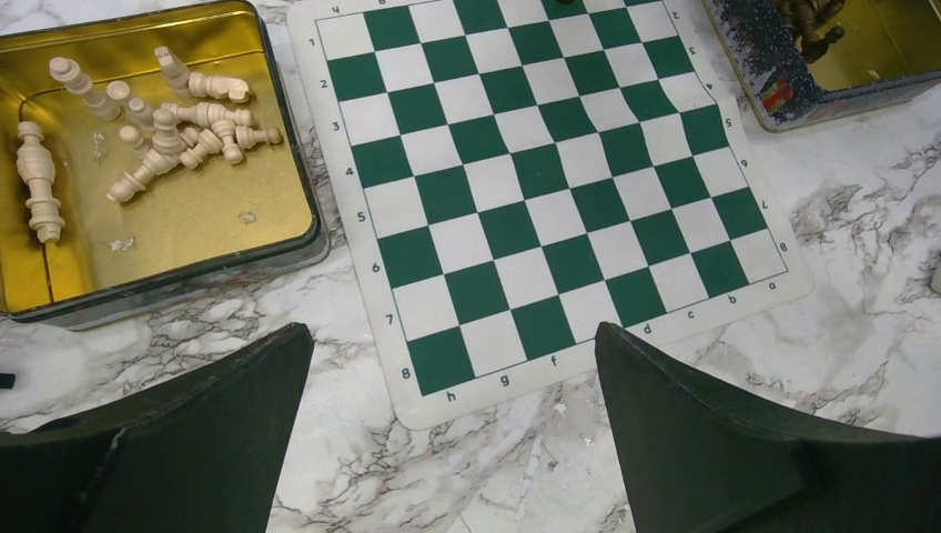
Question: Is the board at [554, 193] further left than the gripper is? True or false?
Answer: False

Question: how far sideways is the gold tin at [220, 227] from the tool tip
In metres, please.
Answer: Roughly 0.162 m to the left.

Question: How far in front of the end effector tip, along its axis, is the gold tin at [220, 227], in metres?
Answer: 0.149 m along the approach axis.

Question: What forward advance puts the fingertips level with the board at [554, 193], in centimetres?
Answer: 19.6 cm or so.

